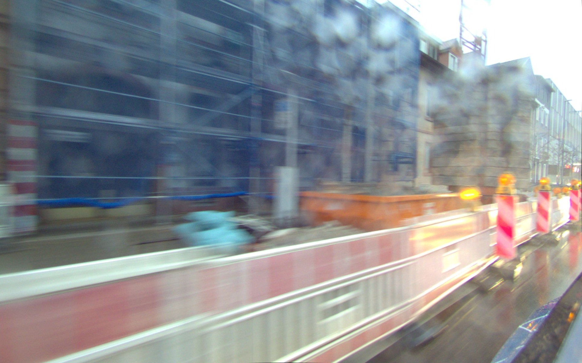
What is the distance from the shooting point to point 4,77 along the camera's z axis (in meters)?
6.45

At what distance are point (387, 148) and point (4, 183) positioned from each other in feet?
50.8

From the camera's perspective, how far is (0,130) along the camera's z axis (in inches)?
253

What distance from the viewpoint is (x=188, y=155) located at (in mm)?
9198

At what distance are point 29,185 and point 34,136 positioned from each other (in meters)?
1.81

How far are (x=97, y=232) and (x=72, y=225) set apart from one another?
989mm

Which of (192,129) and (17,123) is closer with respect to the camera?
(17,123)

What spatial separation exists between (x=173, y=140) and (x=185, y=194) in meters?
2.20

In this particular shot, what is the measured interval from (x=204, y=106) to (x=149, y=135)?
6.10ft

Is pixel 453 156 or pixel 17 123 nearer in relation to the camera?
pixel 17 123

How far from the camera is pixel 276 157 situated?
9.28 meters

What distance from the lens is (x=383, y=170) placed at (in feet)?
53.5

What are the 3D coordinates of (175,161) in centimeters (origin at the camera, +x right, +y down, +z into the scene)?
(-332, -46, 892)

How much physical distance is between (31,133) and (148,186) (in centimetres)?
306

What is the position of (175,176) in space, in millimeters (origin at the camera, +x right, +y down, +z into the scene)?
(-2717, -32, 7291)

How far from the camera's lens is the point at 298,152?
11.0 meters

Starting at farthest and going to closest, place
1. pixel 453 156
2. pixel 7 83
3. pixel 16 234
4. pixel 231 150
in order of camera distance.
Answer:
pixel 453 156 > pixel 231 150 > pixel 7 83 > pixel 16 234

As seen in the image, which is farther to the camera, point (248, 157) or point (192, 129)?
point (248, 157)

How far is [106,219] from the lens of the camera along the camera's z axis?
7.75 metres

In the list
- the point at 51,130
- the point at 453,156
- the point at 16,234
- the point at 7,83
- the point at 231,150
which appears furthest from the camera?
the point at 453,156

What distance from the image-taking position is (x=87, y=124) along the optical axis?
697 centimetres

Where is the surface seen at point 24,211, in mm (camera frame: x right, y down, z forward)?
(-4800, 584, 5494)

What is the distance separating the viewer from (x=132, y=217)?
814cm
